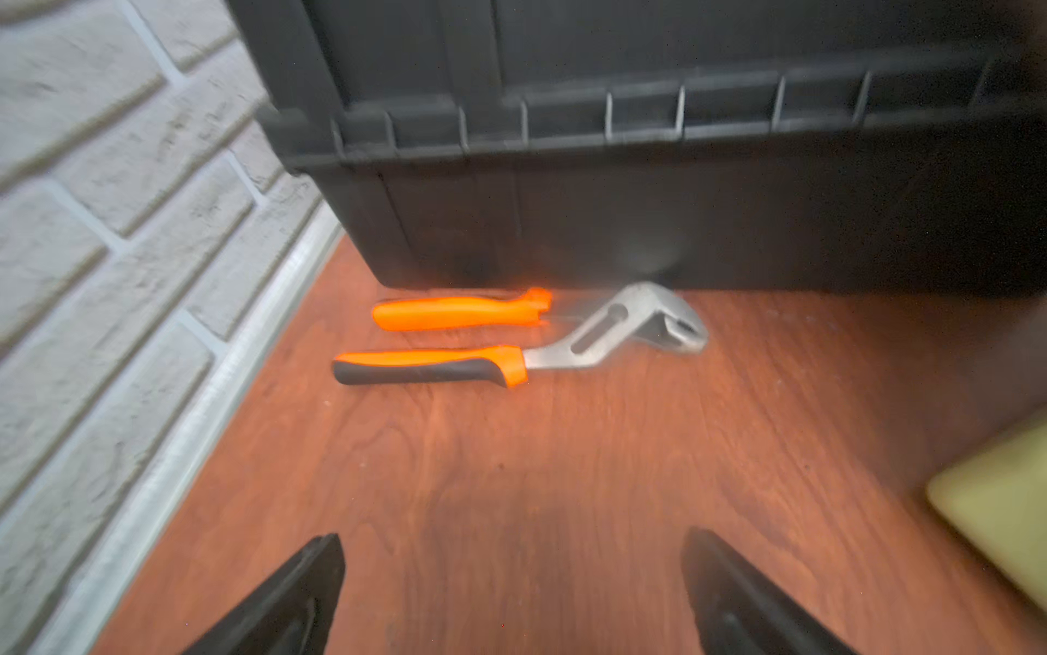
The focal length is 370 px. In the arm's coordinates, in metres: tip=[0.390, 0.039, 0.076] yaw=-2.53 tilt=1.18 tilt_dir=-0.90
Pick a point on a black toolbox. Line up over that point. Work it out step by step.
Black toolbox: pixel (650, 171)
Spot straight below the gripper: (543, 589)
Offset right in the image ≈ 0.063 m
Offset up in the image ≈ 0.134 m
Image right, in the arm's axes = (cos(yaw), sin(yaw)) = (cos(-2.53), sin(-2.53)) = (-0.819, -0.574)
Image up, in the arm's axes = (-sin(yaw), cos(yaw)) = (0.574, -0.819)
Move = offset right × image right + offset up × image up = 0.063 × (-0.819, -0.574) + 0.134 × (0.574, -0.819) = (0.025, -0.146) m
Goal = tip + move = (0.390, 0.039) + (0.025, -0.146) = (0.415, -0.107) m
Length of the move = √(0.025² + (-0.146)²) = 0.148 m
Already lined up (within 0.02 m)? 0.148 ≥ 0.02, so no
